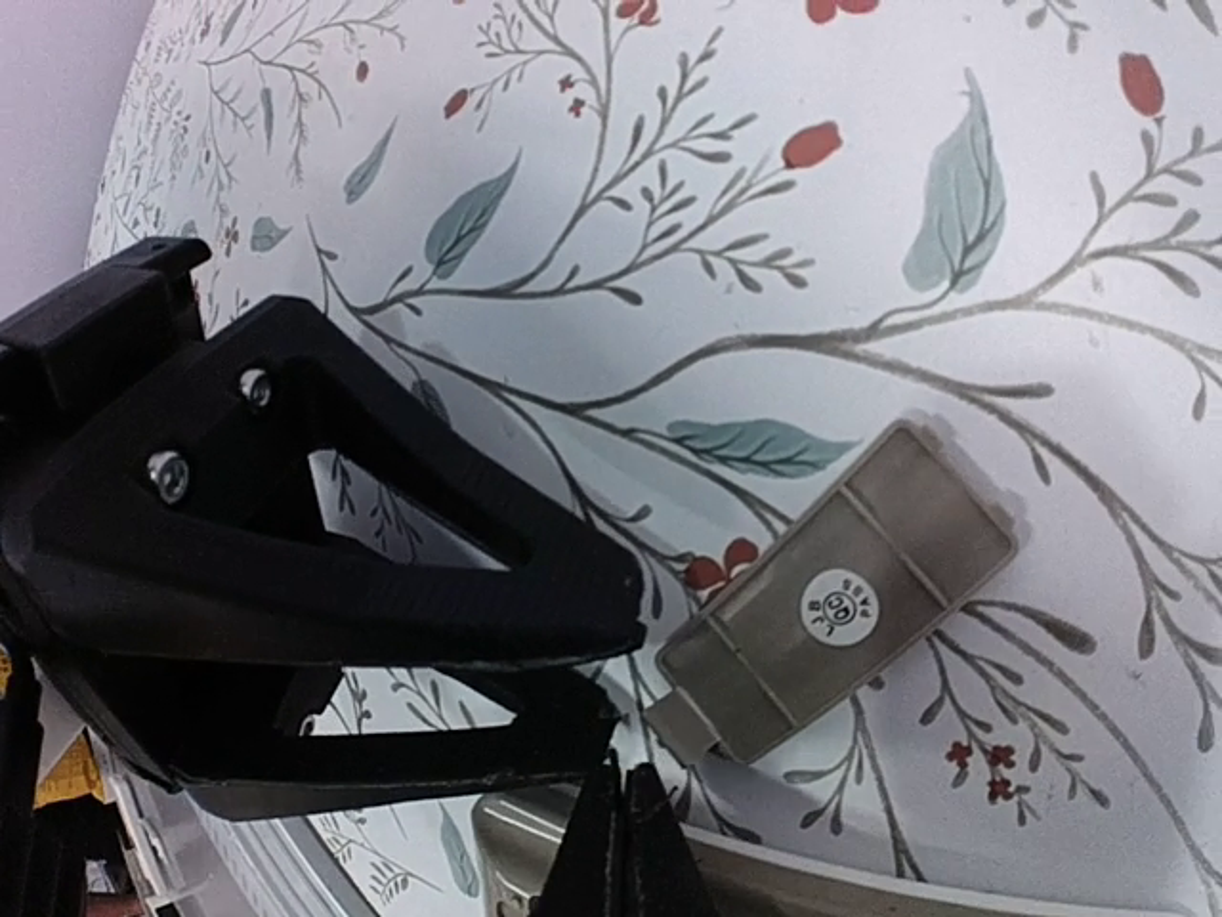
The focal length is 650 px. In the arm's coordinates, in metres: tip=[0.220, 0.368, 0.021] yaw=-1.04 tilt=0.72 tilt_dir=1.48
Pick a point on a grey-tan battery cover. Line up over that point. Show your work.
Grey-tan battery cover: pixel (898, 545)
Where the gripper would land: (667, 753)
Offset right in the image ≈ 0.036 m
Offset up in the image ≈ 0.040 m
Image right, in the arm's axes = (cos(yaw), sin(yaw)) = (cos(-1.04), sin(-1.04)) = (0.506, -0.862)
Image up, in the arm's axes = (-sin(yaw), cos(yaw)) = (0.862, 0.506)
Move = offset right * image right + offset up * image up = 0.036 * (0.506, -0.862) + 0.040 * (0.862, 0.506) = (0.053, -0.011) m
Goal = tip + move = (0.220, 0.368) + (0.053, -0.011) = (0.273, 0.357) m
Length of the move = sqrt(0.053^2 + (-0.011)^2) = 0.054 m
Lined up before moving (within 0.02 m)? 0.054 >= 0.02, so no
